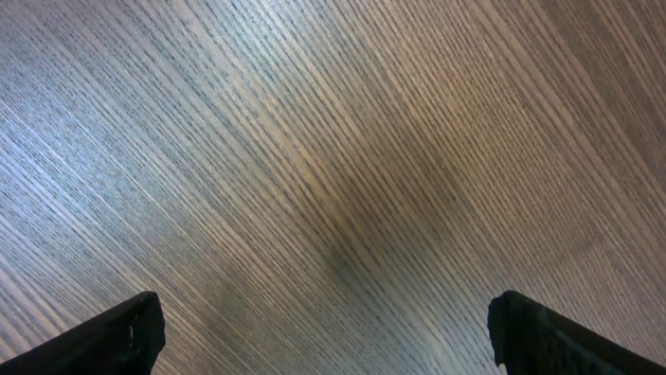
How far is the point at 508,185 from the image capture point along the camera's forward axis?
6.04 inches

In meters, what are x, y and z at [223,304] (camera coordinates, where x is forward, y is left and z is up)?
(0.157, 0.050, -0.054)

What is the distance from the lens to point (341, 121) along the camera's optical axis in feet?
0.472

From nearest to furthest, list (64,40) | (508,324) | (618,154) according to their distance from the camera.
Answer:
(508,324) < (64,40) < (618,154)

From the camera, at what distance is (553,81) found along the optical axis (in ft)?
0.477

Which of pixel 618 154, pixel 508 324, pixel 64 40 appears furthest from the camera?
pixel 618 154

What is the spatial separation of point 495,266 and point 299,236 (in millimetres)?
93

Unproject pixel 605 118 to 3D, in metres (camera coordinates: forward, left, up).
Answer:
(0.150, -0.119, 0.030)

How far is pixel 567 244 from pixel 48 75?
23.5 centimetres

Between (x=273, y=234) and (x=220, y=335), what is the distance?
0.056m

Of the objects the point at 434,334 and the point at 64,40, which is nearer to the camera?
the point at 64,40

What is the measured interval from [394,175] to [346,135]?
0.027 m

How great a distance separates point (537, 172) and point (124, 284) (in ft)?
0.629

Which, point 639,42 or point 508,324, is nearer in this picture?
point 508,324

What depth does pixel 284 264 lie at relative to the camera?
0.508 ft

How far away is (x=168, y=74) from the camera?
0.137 meters

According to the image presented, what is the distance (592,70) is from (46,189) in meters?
0.237

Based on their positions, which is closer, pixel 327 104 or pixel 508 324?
pixel 508 324

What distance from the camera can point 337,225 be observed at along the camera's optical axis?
15.2cm

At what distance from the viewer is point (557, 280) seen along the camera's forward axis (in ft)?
0.537

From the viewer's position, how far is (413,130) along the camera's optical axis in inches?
5.76

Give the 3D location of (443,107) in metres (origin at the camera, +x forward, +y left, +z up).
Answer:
(0.145, -0.046, 0.034)

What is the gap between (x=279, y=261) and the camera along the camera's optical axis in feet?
0.507
